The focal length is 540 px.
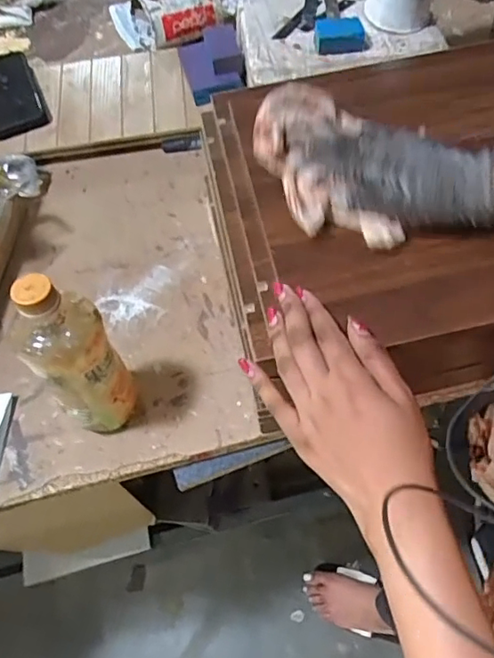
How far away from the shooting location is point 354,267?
1.407 ft

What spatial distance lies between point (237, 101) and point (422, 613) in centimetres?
49.3

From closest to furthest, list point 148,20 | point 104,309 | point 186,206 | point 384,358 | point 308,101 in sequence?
point 384,358
point 308,101
point 104,309
point 186,206
point 148,20

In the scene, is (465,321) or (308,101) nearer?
(465,321)

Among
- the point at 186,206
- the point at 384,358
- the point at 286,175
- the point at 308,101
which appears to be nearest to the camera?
the point at 384,358

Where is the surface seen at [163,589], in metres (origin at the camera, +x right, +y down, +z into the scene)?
(-0.193, 0.606, 1.279)

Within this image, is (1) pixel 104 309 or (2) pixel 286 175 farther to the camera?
(1) pixel 104 309

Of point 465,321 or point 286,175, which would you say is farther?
point 286,175

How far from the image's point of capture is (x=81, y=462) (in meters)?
0.55

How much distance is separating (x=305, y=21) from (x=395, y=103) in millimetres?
287

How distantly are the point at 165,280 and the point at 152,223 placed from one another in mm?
102

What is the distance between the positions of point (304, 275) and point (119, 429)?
0.26 m

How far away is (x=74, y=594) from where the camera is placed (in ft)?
4.23

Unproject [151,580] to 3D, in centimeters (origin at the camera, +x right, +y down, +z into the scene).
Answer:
(-22.2, 59.0, 129.0)

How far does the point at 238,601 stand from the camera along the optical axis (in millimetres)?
1262

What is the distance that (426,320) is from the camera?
397 millimetres

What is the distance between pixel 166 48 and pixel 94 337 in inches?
23.64

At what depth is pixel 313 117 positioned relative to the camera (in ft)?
1.63

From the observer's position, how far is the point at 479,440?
24.47 inches

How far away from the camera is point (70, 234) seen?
28.54 inches

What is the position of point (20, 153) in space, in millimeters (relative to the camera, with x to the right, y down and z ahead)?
(-312, -243, 753)

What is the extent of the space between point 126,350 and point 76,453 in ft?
0.41

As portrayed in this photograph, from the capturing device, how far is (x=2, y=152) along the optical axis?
0.76 metres
